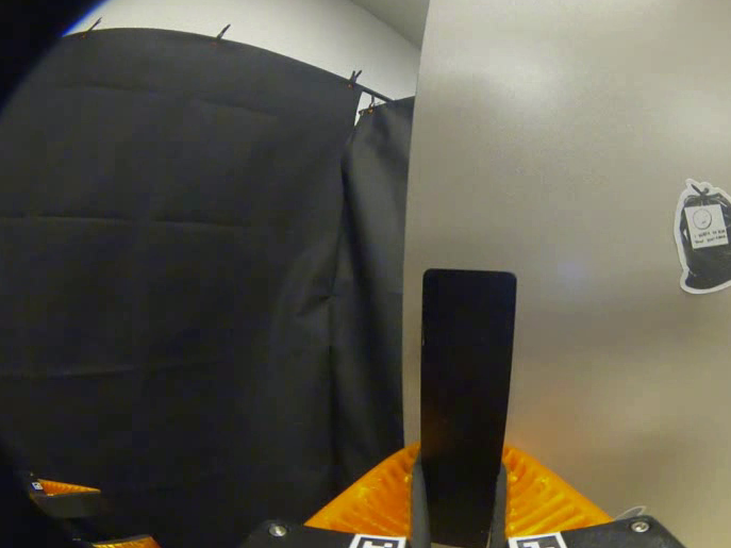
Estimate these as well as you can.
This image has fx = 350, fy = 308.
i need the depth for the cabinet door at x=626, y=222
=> 10.8 cm.
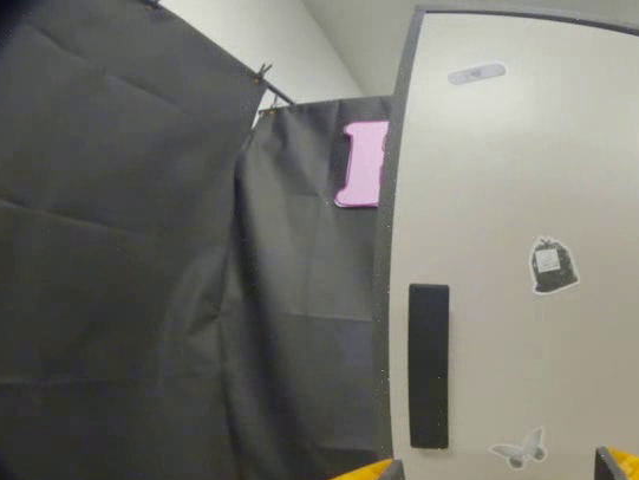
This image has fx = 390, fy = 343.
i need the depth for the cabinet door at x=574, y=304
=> 24.2 cm.
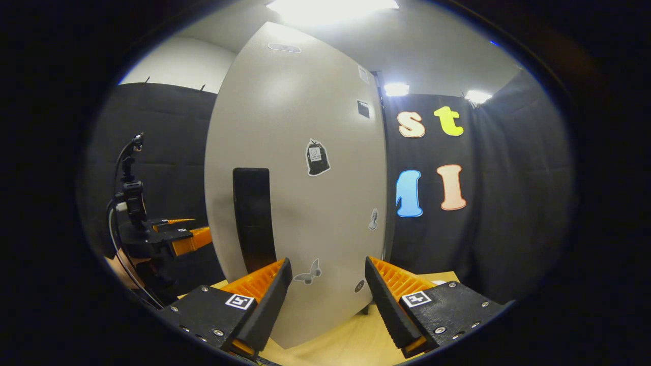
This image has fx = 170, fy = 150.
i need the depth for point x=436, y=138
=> 82.7 cm.
